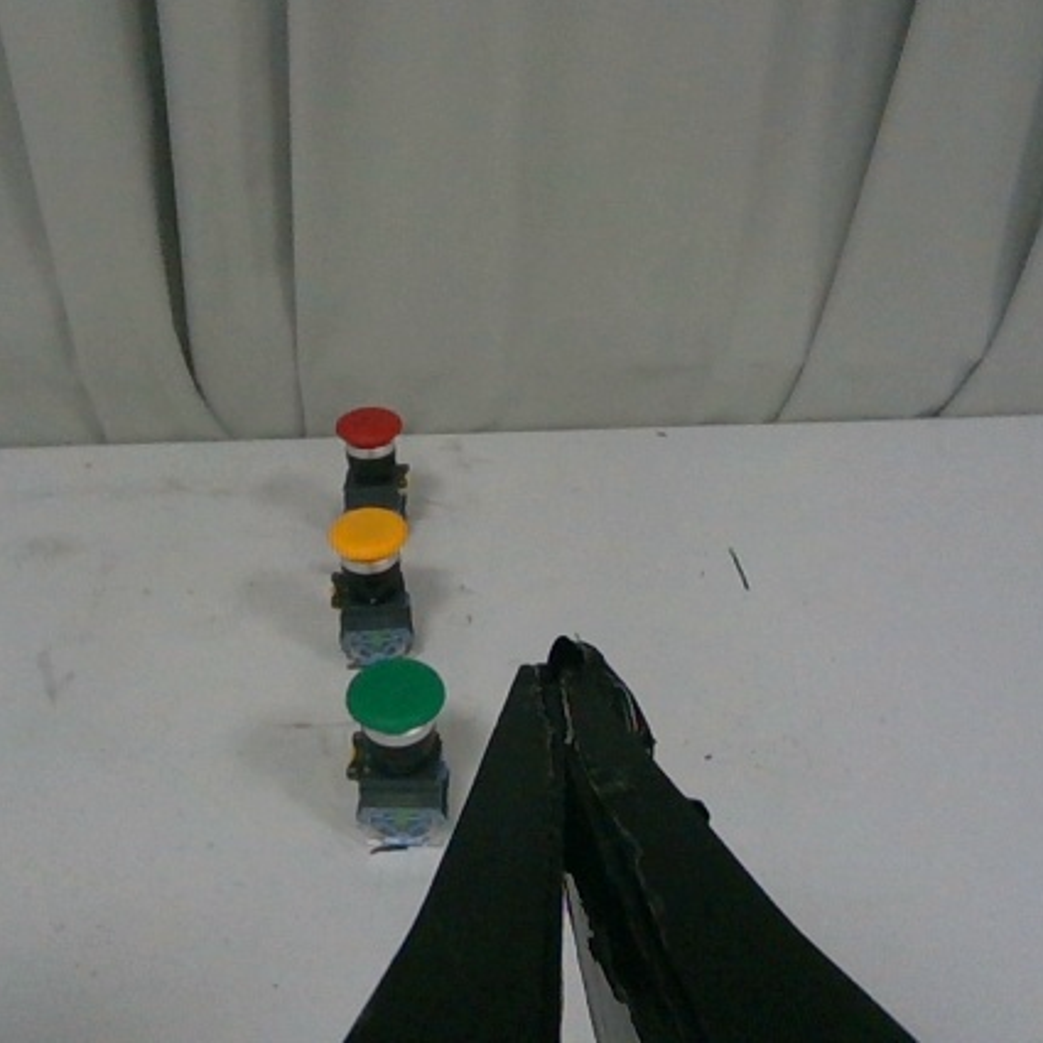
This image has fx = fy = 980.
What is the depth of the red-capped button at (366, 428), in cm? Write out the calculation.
Real size ≈ 3.6 cm
Endpoints: (337, 428), (401, 428)
Apparent size = 401 - 337 = 64 px
Distance from the camera = focal length · real size / apparent size = 980 · 3.6 / 64 = 55.1 cm
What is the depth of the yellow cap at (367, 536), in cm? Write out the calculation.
Real size ≈ 3.6 cm
Endpoints: (330, 536), (406, 536)
Apparent size = 406 - 330 = 76 px
Distance from the camera = focal length · real size / apparent size = 980 · 3.6 / 76 = 46.4 cm
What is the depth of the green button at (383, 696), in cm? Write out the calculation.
Real size ≈ 3.6 cm
Endpoints: (347, 696), (442, 696)
Apparent size = 442 - 347 = 95 px
Distance from the camera = focal length · real size / apparent size = 980 · 3.6 / 95 = 37.1 cm
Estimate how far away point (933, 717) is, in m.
0.46
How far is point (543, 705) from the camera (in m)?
0.09
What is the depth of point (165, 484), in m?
0.64
